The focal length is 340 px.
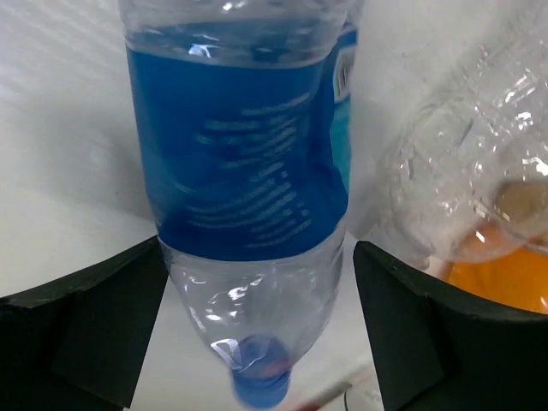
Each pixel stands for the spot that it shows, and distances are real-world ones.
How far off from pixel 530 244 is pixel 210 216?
6.29 inches

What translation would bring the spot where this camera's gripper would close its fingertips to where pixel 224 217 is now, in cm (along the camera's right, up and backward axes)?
(-1.1, 1.4, 3.1)

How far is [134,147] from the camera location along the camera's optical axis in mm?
135

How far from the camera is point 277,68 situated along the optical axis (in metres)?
0.104

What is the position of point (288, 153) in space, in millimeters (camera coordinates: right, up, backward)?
(5, 19, -115)

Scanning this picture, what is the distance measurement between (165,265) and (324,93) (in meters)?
0.095

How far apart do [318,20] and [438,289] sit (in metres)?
0.096

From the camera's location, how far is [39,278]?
15.9 centimetres

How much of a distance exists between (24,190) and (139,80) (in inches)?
2.93

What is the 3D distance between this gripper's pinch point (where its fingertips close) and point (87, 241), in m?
0.080

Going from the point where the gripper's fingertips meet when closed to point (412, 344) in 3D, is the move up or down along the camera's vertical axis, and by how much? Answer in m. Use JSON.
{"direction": "down", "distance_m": 0.018}

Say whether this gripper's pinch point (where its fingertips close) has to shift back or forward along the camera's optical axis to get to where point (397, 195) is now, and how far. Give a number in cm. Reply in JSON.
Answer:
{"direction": "forward", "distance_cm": 2.5}

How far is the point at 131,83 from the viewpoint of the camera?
0.111 metres

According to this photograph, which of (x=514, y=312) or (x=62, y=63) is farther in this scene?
(x=62, y=63)

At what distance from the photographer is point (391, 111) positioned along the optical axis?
148mm

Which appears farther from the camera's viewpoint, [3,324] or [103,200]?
[103,200]

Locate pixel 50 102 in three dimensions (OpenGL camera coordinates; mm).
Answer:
(-81, 38, -120)

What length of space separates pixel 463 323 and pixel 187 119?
0.293ft

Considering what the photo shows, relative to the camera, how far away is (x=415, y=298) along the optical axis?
0.276ft

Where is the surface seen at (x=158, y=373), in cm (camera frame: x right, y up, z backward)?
(-7.5, -10.7, -21.6)

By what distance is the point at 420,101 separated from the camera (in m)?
0.148

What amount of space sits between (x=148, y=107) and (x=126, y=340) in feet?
0.247

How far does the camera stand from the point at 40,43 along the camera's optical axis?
0.110 meters

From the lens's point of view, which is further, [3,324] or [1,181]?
[1,181]

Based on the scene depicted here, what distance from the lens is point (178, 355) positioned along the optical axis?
210mm

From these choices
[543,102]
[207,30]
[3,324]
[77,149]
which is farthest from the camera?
[543,102]

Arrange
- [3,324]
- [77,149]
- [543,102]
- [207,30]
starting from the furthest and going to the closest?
[543,102], [77,149], [207,30], [3,324]
